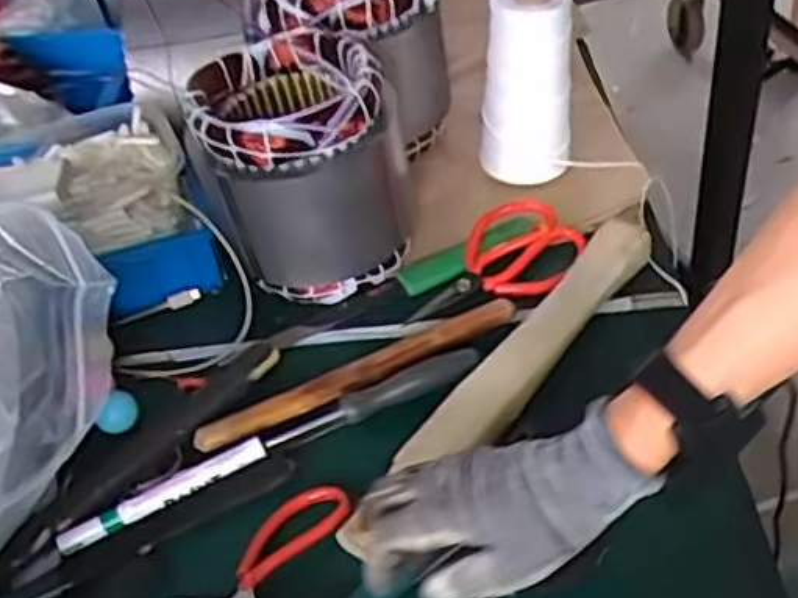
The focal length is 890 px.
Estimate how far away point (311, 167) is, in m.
0.613
